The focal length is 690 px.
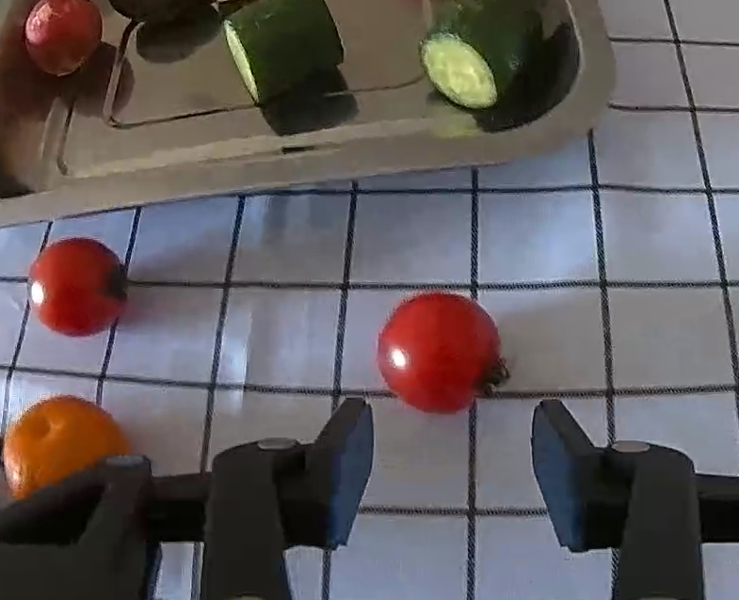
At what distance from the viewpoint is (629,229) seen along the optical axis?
0.221 m

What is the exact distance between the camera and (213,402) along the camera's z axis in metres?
0.221

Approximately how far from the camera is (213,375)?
224 millimetres

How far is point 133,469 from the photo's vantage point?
0.292ft

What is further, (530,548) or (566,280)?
(566,280)

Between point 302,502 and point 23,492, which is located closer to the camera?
point 302,502

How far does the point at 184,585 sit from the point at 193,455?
1.76 inches

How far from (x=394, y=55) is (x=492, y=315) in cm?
11.5

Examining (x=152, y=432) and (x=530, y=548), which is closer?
(x=530, y=548)

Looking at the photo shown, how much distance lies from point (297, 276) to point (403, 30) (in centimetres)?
11.3

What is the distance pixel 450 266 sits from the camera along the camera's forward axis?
226 mm

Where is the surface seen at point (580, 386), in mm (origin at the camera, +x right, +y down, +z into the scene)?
(63, 27, 204)

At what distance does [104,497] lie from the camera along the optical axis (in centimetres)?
8.1

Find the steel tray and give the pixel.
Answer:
[237, 141]

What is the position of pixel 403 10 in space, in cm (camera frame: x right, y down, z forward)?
(1.2, -11.9, 27.4)

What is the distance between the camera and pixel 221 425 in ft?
0.714

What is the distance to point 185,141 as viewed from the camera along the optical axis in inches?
10.39

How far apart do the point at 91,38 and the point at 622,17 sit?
22.5cm
